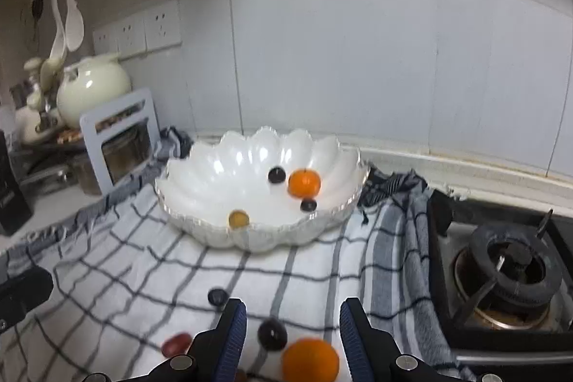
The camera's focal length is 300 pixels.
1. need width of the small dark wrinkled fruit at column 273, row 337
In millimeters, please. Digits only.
25
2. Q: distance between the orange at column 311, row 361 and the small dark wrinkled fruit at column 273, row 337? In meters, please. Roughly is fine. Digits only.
0.05
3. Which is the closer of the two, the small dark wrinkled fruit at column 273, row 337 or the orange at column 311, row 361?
orange
